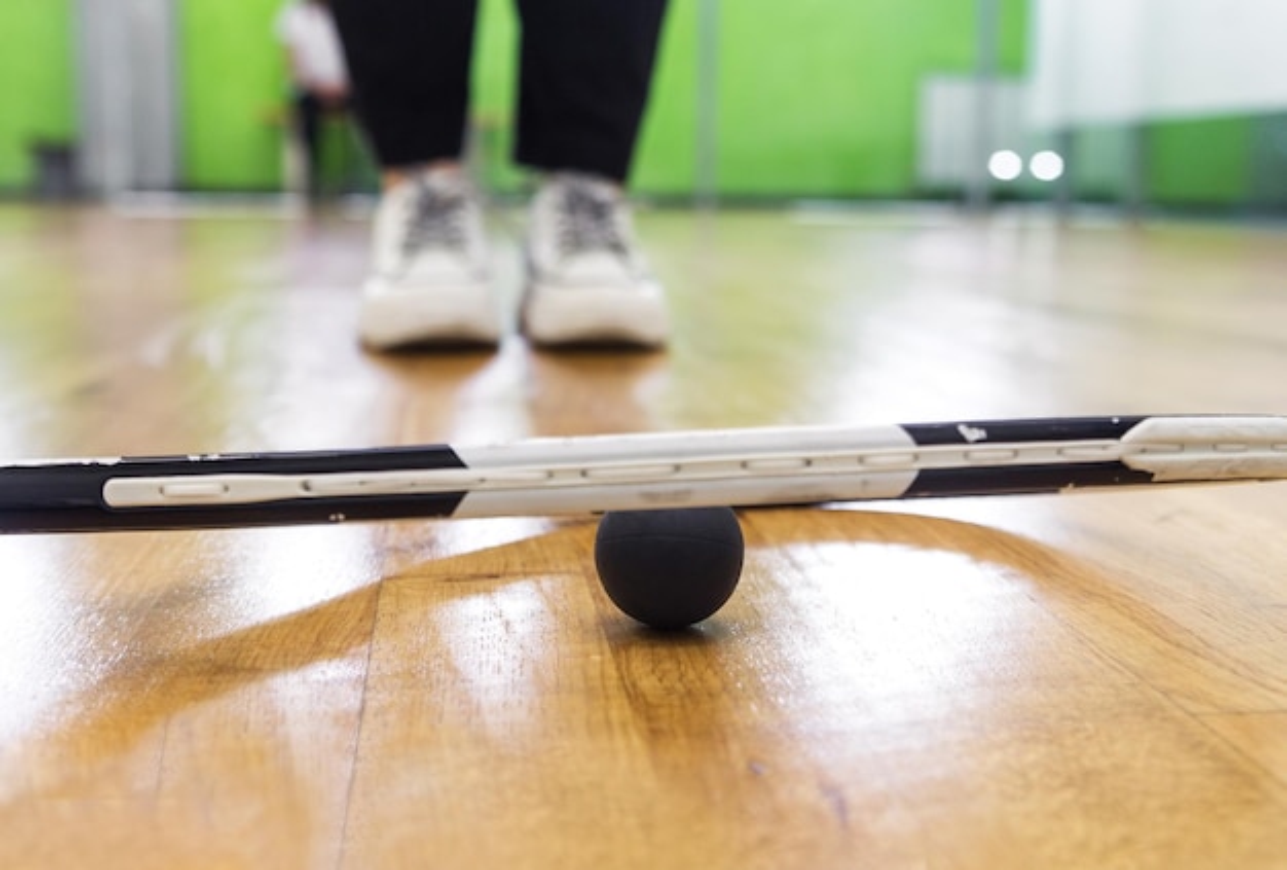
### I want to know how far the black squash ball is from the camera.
about 62.2 cm

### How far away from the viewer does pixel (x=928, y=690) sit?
about 60.5 cm

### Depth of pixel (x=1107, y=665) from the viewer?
about 61.7 cm

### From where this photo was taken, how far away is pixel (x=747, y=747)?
about 58.2 cm

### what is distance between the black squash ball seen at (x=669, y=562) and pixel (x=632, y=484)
about 2.6 cm

